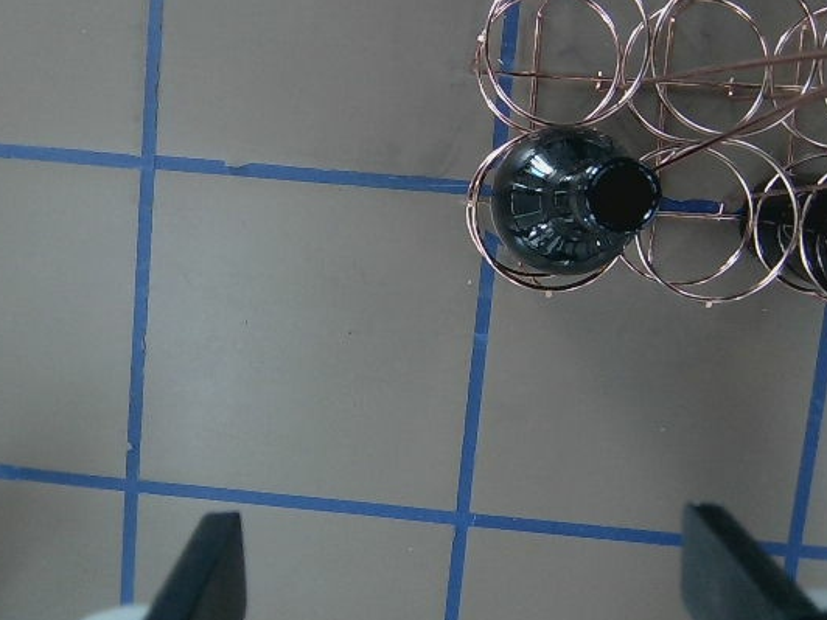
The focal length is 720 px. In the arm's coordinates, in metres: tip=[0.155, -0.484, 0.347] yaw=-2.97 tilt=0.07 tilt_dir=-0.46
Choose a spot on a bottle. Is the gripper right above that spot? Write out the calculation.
Bottle: at (572, 199)
Where the gripper would land: (451, 315)
Offset right in the picture: about 0.044 m
Offset up in the picture: about 0.075 m
Picture right, in the arm's axes = (cos(yaw), sin(yaw)) = (cos(-2.97), sin(-2.97)) = (-0.985, -0.171)
Picture up, in the arm's axes = (-sin(yaw), cos(yaw)) = (0.171, -0.985)
Move = offset right * picture right + offset up * picture up = 0.044 * (-0.985, -0.171) + 0.075 * (0.171, -0.985) = (-0.031, -0.081) m
New position = tip + move = (0.155, -0.484) + (-0.031, -0.081) = (0.124, -0.565) m
Length of the move = sqrt((-0.031)^2 + (-0.081)^2) = 0.087 m
Lined up (within 0.02 m)? 0.087 >= 0.02, so no
